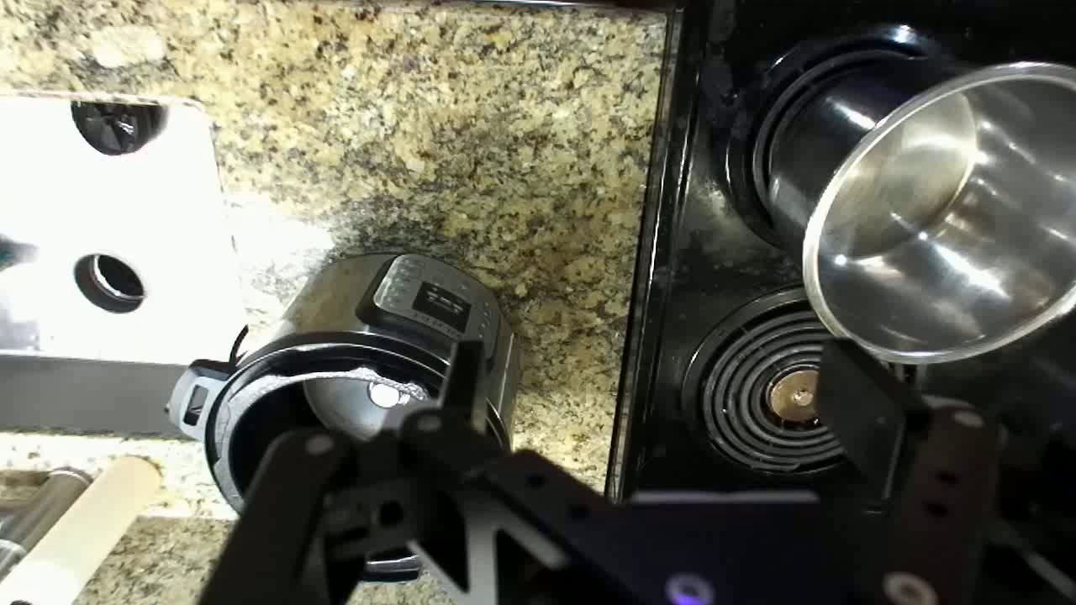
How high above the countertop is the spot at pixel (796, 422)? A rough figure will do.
6 centimetres.
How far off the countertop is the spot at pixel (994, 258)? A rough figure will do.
13 centimetres.
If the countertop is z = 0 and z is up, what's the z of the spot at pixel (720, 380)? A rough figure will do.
6 centimetres.
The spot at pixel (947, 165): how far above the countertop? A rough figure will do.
6 centimetres.
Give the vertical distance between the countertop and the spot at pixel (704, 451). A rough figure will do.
6 centimetres.
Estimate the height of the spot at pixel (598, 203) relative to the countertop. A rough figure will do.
0 centimetres.
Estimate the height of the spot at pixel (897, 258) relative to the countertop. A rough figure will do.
8 centimetres.
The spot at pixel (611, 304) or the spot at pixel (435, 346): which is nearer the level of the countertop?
The spot at pixel (611, 304).
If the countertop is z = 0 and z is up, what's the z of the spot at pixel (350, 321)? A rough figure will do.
17 centimetres.
